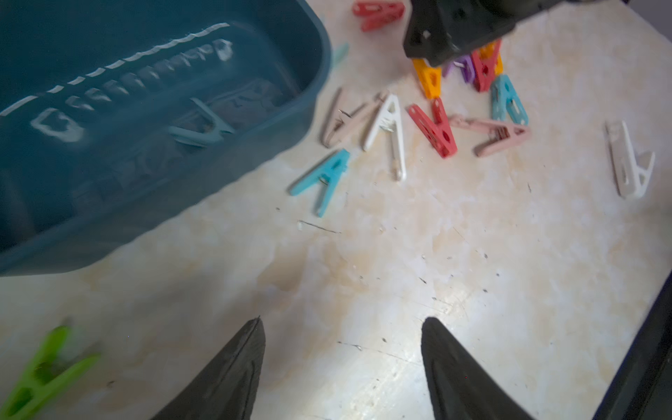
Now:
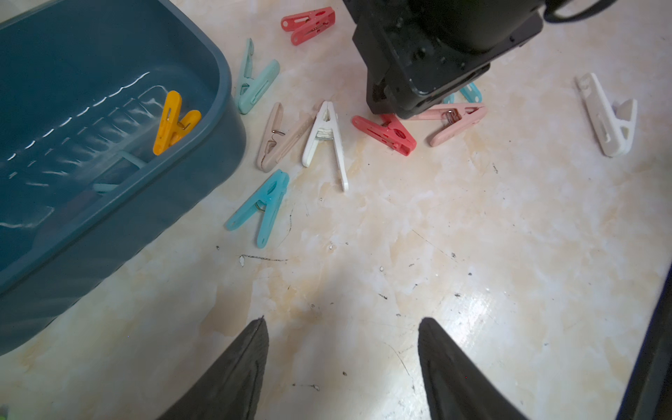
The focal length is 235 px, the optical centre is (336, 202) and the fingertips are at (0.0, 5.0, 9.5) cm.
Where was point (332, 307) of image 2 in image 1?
[378, 281]
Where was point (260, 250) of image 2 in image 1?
[318, 219]
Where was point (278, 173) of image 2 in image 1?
[343, 152]
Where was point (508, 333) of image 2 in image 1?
[522, 329]
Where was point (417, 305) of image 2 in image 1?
[451, 292]
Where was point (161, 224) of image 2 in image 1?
[228, 179]
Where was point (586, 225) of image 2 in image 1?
[597, 252]
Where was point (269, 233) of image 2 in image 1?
[326, 205]
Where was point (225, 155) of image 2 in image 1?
[303, 126]
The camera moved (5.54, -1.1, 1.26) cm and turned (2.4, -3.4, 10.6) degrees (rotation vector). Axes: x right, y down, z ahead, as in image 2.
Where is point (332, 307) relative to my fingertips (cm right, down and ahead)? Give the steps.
Match in image 1: (378, 281)
Lens distortion: small
Corrected for the turn = (378, 281) rotated by (-2.4, 3.4, -10.6) degrees = (408, 283)
Shift in x = 408 - 332 = 76 px
Pixels from centre = 408 - 336 = 72 px
Depth = (focal length * move right - pixels from centre * move ahead) / shift = (235 * 5.54 - 72 * 1.26) / 76 = (1301.9 - 90.72) / 76 = 1211.18 / 76 = 15.9 cm
Right of the camera: about -0.3 cm
Down from the camera: about 6.6 cm
From the fingertips = (right, down, depth) - fingertips = (-0.3, 6.6, 15.9) - (0.0, 5.0, 9.5) = (-0.3, 1.6, 6.4) cm
Between the fingers? no
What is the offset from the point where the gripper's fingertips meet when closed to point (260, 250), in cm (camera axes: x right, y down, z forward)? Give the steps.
Match in image 1: (318, 219)
Lens distortion: small
Corrected for the turn = (318, 219) rotated by (-2.4, 3.4, -10.6) degrees = (336, 231)
Shift in x = 336 - 260 = 76 px
Pixels from centre = 336 - 336 = 0 px
Depth = (focal length * move right - pixels from centre * move ahead) / shift = (235 * 5.54 - 0 * 1.26) / 76 = (1301.9 - 0) / 76 = 1301.9 / 76 = 17.1 cm
Right of the camera: about -5.5 cm
Down from the camera: about 3.2 cm
From the fingertips = (right, down, depth) - fingertips = (-5.5, 3.2, 17.1) - (0.0, 5.0, 9.5) = (-5.5, -1.8, 7.6) cm
Between the fingers? no
